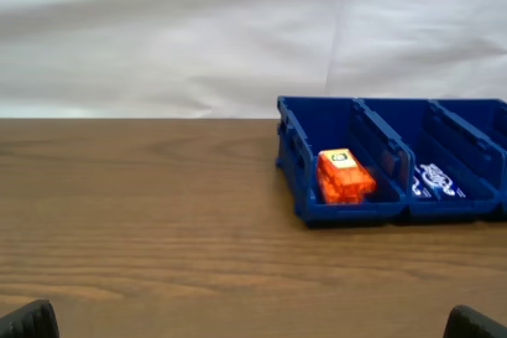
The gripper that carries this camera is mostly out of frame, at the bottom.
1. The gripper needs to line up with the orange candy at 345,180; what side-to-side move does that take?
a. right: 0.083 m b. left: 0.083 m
a
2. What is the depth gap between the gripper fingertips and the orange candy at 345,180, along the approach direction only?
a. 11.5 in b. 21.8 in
a
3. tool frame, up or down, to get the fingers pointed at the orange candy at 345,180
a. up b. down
b
